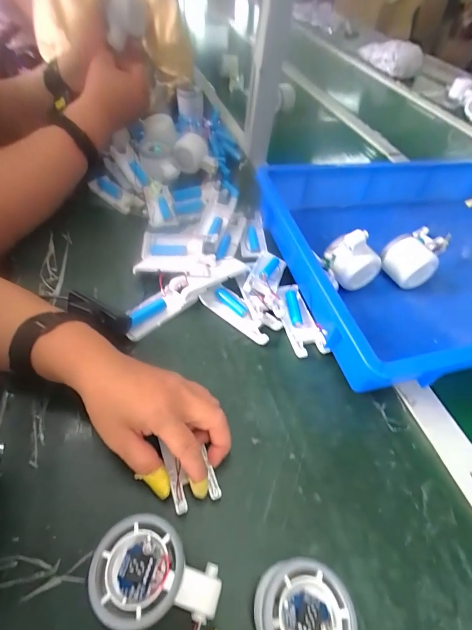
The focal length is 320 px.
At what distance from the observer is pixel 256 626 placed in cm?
22.9

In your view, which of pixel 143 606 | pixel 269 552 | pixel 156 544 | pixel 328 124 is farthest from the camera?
pixel 328 124

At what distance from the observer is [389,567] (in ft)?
0.857

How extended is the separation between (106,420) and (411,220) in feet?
1.997

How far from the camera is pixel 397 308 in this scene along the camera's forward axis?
0.429m

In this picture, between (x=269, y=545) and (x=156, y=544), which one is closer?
(x=156, y=544)

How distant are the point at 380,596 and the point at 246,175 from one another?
0.608 m

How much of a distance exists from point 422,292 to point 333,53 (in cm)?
156.0

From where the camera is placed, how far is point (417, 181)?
57.4 cm

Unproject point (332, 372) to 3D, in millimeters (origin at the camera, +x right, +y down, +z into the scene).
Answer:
(111, 66, 372)

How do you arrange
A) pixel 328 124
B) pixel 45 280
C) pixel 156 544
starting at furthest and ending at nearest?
pixel 328 124 > pixel 45 280 > pixel 156 544

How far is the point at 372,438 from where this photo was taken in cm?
32.8

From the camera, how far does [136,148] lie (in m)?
0.570

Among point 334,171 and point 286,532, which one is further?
point 334,171

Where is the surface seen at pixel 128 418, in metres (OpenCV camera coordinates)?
(-0.086, 0.082, 0.258)

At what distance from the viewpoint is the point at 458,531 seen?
28.3cm

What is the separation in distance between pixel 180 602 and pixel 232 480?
0.097 metres

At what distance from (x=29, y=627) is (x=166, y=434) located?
15.0cm

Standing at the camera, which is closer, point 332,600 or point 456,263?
point 332,600

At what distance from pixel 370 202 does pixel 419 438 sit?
39.2 cm

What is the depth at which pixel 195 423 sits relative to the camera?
27.9 centimetres

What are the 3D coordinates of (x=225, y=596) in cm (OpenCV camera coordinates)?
(-0.8, 21.0, 24.2)

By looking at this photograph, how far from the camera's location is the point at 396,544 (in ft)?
0.894
